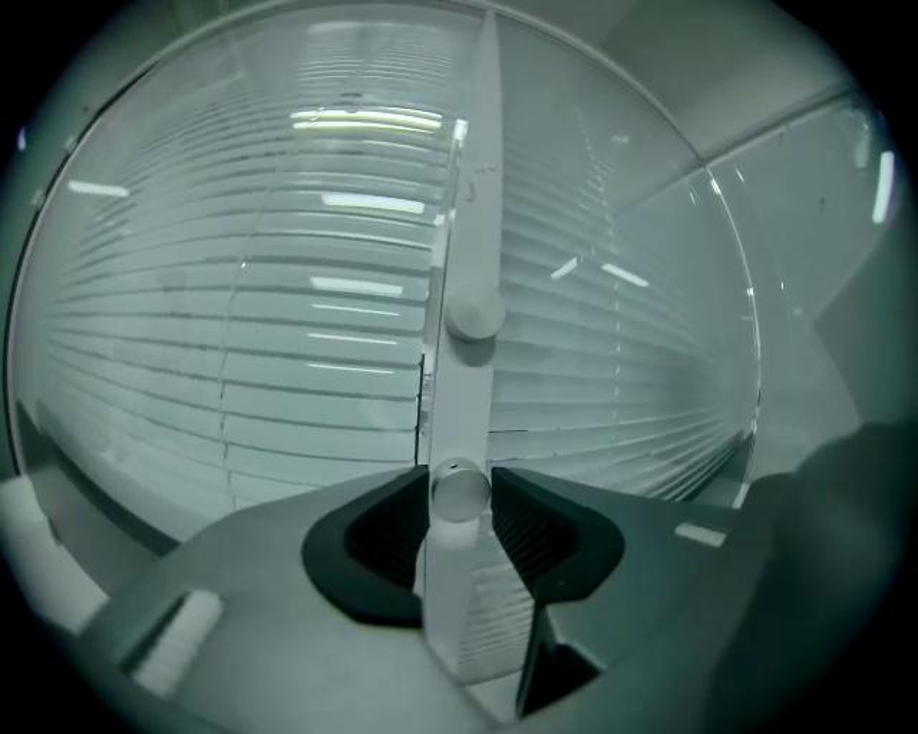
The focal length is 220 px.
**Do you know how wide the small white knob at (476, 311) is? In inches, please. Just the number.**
1.2

